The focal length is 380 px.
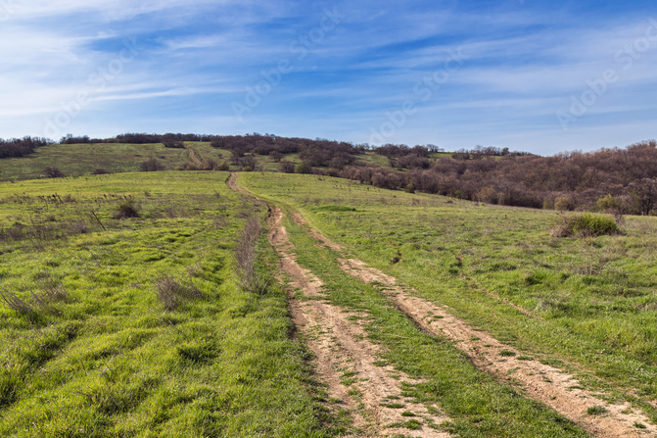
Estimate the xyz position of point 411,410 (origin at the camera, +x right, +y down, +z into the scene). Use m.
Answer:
(1.46, 3.35, 6.30)

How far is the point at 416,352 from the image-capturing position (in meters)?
8.66

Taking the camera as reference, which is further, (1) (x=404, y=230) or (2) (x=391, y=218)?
(2) (x=391, y=218)

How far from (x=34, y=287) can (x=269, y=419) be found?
1050 cm

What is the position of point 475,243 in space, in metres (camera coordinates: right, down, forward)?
(8.12, 1.46, 20.74)

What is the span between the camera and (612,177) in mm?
67044

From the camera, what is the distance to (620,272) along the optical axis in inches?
525

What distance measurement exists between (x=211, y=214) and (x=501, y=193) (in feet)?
163

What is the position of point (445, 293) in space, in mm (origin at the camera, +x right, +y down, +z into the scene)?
(4166, 2708, 13248)

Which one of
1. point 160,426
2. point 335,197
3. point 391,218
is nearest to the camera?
point 160,426

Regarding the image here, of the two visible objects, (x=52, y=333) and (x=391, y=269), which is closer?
(x=52, y=333)

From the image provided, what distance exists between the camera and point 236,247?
20.9 meters

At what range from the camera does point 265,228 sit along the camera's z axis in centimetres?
2962

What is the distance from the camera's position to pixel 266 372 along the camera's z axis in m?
7.49

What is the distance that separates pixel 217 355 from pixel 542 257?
47.2 ft

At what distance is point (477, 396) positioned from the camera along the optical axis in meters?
6.59

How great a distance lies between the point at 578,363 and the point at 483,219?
2538cm

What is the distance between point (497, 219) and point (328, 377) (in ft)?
93.4

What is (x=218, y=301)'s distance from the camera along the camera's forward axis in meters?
12.2

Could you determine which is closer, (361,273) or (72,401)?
(72,401)

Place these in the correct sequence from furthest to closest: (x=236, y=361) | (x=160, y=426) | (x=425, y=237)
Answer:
1. (x=425, y=237)
2. (x=236, y=361)
3. (x=160, y=426)

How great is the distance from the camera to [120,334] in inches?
352

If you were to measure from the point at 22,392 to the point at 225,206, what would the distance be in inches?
1441
